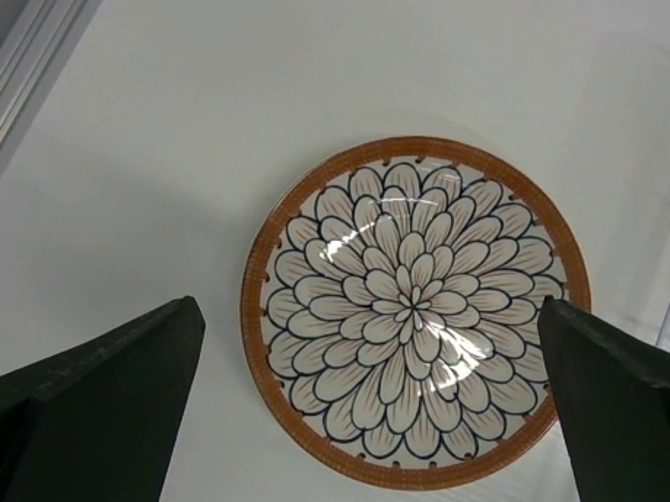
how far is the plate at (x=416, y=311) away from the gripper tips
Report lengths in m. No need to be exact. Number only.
0.21
